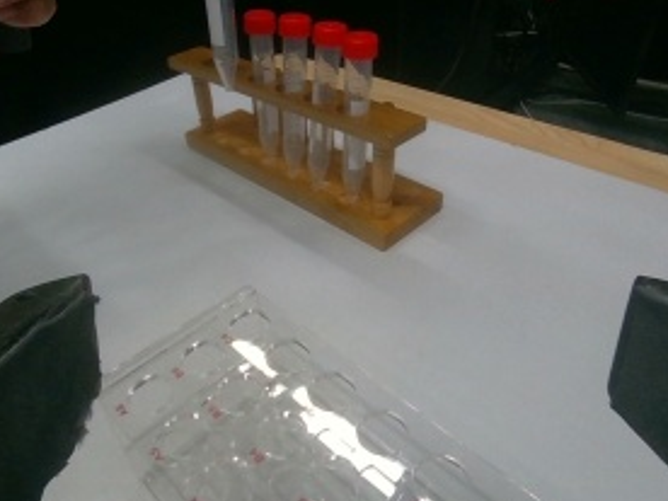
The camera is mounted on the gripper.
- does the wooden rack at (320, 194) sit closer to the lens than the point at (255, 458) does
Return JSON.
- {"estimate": false}
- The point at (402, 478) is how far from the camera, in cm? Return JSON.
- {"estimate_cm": 16.6}
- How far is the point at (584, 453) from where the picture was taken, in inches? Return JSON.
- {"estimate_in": 9.7}
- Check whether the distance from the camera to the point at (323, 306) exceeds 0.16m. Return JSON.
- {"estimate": true}
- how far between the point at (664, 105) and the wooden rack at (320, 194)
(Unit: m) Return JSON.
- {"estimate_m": 1.950}
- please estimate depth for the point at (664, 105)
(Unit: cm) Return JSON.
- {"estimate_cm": 190.3}
